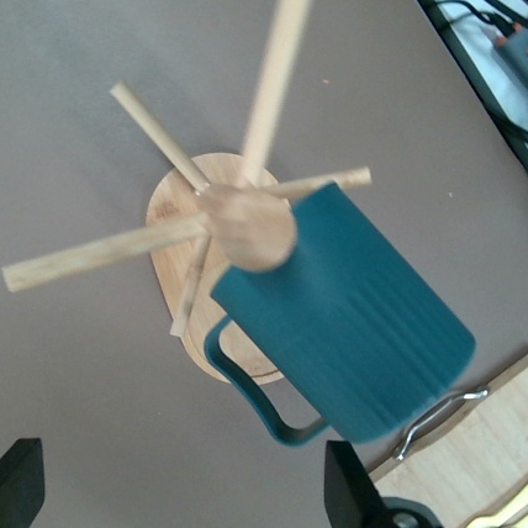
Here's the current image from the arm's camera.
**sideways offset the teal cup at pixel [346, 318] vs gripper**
6.3 centimeters right, roughly.

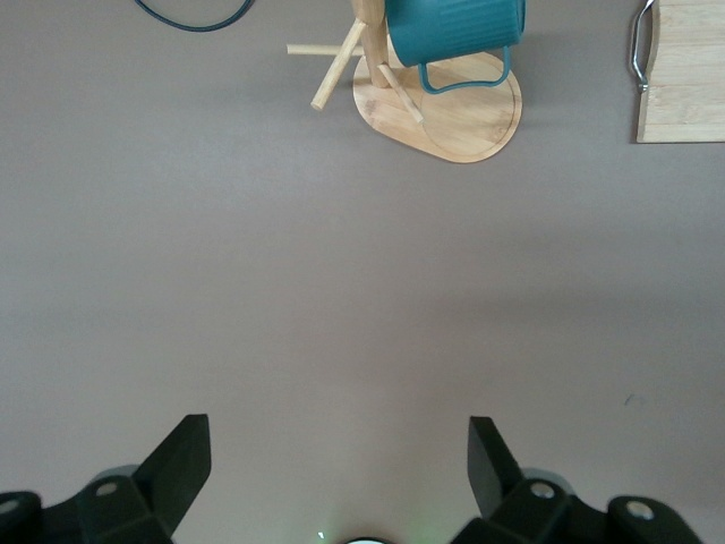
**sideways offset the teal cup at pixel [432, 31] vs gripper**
6.1 centimeters right, roughly.

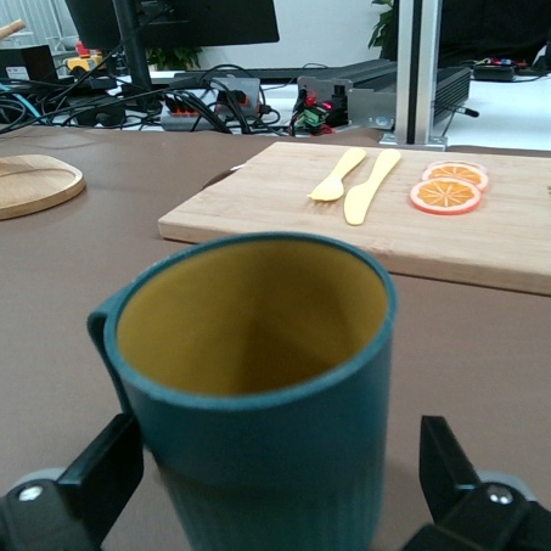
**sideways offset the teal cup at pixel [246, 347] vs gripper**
1.4 centimeters left, roughly.

